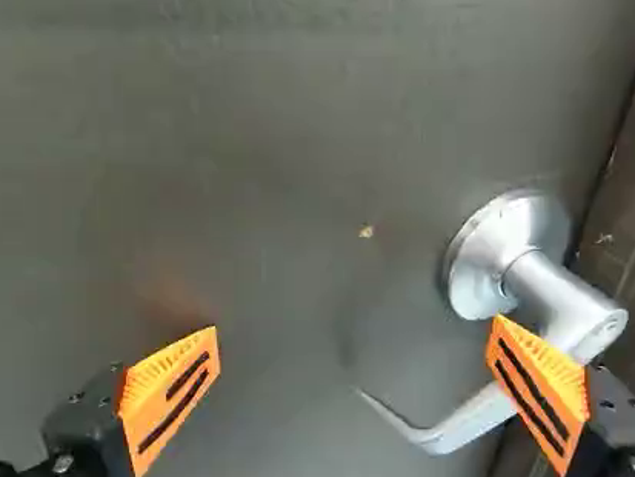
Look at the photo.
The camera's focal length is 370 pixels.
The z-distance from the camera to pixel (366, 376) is 22.5 cm.
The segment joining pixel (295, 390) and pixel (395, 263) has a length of 9.4 cm.
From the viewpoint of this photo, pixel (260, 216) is 15.8 cm away.
